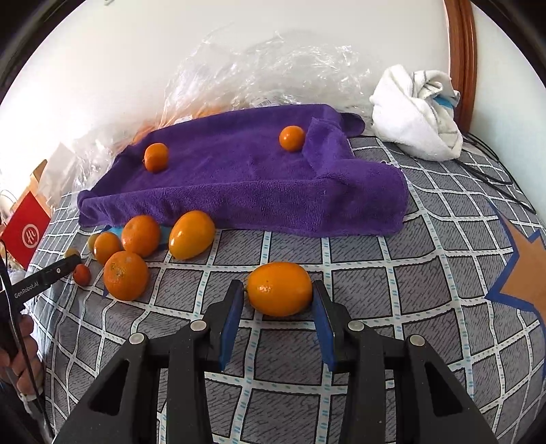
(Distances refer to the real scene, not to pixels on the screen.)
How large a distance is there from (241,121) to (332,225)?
0.800 ft

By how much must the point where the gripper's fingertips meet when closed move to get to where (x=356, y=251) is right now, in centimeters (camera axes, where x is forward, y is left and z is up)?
(0.9, -5.3, 2.4)

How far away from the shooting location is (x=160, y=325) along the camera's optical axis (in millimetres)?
119

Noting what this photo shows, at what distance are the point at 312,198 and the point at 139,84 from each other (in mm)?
555

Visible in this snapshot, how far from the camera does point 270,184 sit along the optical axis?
0.463ft

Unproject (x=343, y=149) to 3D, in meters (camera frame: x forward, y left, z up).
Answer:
(0.170, -0.059, 0.074)

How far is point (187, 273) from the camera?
5.79 inches

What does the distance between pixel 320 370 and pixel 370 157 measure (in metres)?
0.212

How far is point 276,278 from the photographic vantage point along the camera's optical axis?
106 millimetres

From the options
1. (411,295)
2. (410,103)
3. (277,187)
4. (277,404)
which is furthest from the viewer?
(410,103)

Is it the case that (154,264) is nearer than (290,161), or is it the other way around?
(154,264)

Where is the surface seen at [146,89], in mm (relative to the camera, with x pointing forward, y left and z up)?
(360, 328, 359)

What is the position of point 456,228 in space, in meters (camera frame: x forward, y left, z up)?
(0.129, -0.151, 0.004)

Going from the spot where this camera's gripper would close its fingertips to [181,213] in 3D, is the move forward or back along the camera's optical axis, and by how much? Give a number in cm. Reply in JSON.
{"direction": "forward", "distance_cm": 4.4}

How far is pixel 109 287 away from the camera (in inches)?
4.70

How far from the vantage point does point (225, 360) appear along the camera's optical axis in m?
0.064

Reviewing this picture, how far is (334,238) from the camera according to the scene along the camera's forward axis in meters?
0.148

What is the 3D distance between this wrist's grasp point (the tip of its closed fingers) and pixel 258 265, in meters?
0.025

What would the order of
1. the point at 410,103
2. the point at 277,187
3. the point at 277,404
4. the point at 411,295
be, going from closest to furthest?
the point at 277,404 < the point at 411,295 < the point at 277,187 < the point at 410,103

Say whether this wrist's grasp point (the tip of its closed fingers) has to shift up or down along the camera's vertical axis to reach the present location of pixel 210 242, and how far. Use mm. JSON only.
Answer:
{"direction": "up", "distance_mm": 29}

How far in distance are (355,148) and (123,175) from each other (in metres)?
0.345

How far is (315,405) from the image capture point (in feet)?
0.261

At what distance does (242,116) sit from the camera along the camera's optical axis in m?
0.289

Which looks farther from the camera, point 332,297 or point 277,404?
point 332,297

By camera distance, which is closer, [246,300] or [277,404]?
[277,404]

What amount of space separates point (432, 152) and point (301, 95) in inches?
9.18

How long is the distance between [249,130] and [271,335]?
28.5 centimetres
